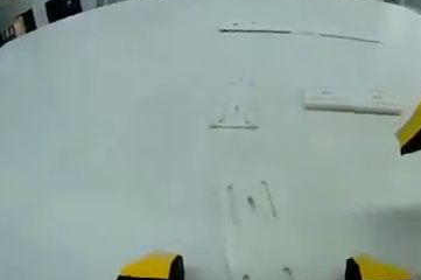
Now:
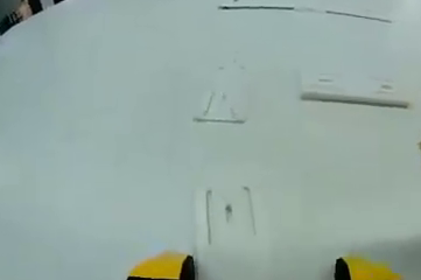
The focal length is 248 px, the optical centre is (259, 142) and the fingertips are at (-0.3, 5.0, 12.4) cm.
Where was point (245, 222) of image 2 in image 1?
[266, 211]
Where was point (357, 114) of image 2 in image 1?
[355, 121]
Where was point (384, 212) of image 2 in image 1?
[386, 202]
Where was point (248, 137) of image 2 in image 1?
[262, 141]
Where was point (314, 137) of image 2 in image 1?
[320, 140]
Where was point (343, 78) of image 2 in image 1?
[341, 91]
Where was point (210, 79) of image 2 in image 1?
[220, 93]
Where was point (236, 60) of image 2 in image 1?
[243, 76]
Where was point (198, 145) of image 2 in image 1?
[215, 148]
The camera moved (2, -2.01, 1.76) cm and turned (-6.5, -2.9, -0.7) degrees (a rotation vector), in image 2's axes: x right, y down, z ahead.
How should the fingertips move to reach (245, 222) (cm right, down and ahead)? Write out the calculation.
Same point in image 1: (266, 211)
Lens distortion: small
Without the rotation = (266, 211) rotated by (6.5, 2.9, 0.7) degrees = (278, 182)
Disparity in y = 182 - 222 = -40 px
Pixels from centre = 182 - 142 = 40 px
Depth = (focal length * move down - pixels from centre * move ahead) / disparity = (248 * (-2.01) - 40 * 1.76) / (-40) = (-498.48 - 70.4) / (-40) = -568.88 / (-40) = 14.2 cm
Right of the camera = (x - centre x) * depth / focal length = (245 - 259) * 14.2 / 248 = -0.8 cm
Down from the camera = (y - centre y) * depth / focal length = (222 - 142) * 14.2 / 248 = 4.6 cm
From the fingertips = (right, down, depth) - fingertips = (-0.8, 4.6, 14.2) - (-0.3, 5.0, 12.4) = (-0.5, -0.4, 1.8) cm
Between the fingers? no
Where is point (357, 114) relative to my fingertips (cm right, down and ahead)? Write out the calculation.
Same point in image 1: (355, 121)
Lens distortion: small
Without the rotation = (355, 121) rotated by (6.5, 2.9, 0.7) degrees = (372, 93)
Disparity in y = 93 - 114 = -21 px
Pixels from centre = 93 - 142 = -49 px
Depth = (focal length * move down - pixels from centre * move ahead) / disparity = (248 * (-2.01) - (-49) * 1.76) / (-21) = (-498.48 - (-86.24)) / (-21) = -412.24 / (-21) = 19.6 cm
Right of the camera ≈ 8.3 cm
Down from the camera ≈ -2.3 cm
From the fingertips = (right, down, depth) - fingertips = (8.3, -2.3, 19.6) - (-0.3, 5.0, 12.4) = (8.6, -7.3, 7.2) cm
Between the fingers? no
